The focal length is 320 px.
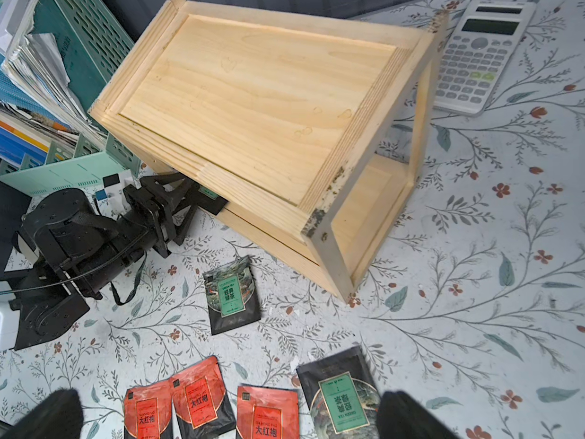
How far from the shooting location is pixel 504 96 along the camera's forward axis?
471 mm

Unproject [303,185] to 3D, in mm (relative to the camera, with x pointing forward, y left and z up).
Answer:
(247, -6, 24)

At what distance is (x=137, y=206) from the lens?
40.2 centimetres

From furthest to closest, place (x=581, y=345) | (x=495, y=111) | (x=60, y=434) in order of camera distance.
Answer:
(x=495, y=111)
(x=581, y=345)
(x=60, y=434)

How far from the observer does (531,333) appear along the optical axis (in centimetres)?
36.8

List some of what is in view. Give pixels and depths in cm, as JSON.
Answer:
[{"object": "calculator", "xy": [480, 55], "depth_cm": 48.6}]

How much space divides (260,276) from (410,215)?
211 millimetres

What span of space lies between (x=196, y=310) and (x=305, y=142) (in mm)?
314

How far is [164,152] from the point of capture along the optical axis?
11.72 inches

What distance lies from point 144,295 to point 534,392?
0.49 metres

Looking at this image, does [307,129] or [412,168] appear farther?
[412,168]

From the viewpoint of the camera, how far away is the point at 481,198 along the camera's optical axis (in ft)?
1.41

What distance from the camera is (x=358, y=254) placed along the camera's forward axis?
413 mm

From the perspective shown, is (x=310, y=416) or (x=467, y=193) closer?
(x=310, y=416)

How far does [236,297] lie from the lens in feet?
1.47

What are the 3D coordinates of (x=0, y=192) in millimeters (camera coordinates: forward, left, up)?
(629, 682, 59)

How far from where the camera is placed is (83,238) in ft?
1.05
